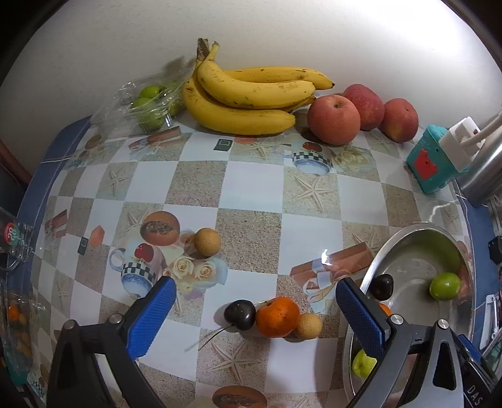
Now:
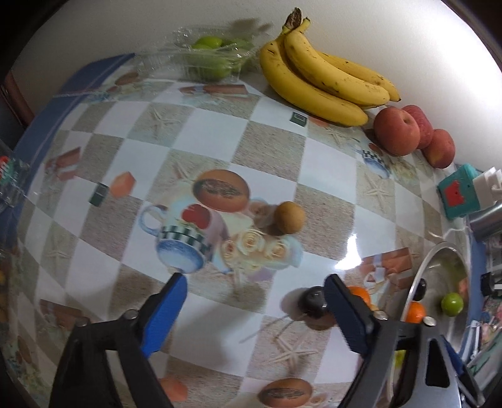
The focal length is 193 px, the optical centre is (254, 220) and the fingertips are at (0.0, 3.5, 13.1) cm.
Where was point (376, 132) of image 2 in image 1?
[311, 129]
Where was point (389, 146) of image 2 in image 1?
[325, 138]
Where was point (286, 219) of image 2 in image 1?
[199, 245]
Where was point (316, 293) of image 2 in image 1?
[236, 306]
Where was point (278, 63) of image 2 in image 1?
[196, 99]
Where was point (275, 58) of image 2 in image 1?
[193, 94]
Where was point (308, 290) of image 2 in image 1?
[230, 304]
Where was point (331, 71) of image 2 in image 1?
[238, 87]
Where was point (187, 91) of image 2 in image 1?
[134, 146]
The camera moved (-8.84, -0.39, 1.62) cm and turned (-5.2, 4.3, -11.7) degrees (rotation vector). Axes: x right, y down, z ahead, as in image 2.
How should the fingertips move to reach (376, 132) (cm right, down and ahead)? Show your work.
In image 1: (311, 129)
Lens distortion: too large to triangulate
Depth by eye ≈ 21.2 cm
Right of the camera ≈ 17.4 cm
Down from the camera ≈ -12.5 cm
From the fingertips = (right, down, depth) − fingertips = (17.4, -12.5, 21.2) − (0.0, 3.5, 13.1) = (17.4, -16.0, 8.1) cm
Would closing now pinch that exact spot? no
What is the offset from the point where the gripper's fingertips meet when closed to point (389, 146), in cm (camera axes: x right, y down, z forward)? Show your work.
In image 1: (325, 138)
Lens distortion: too large to triangulate
Depth by eye ≈ 20.4 cm
Right of the camera ≈ 18.7 cm
Down from the camera ≈ -10.3 cm
From the fingertips = (right, down, depth) − fingertips = (18.7, -10.3, 20.4) − (0.0, 3.5, 13.1) = (18.7, -13.8, 7.3) cm
Would closing now pinch that exact spot? no
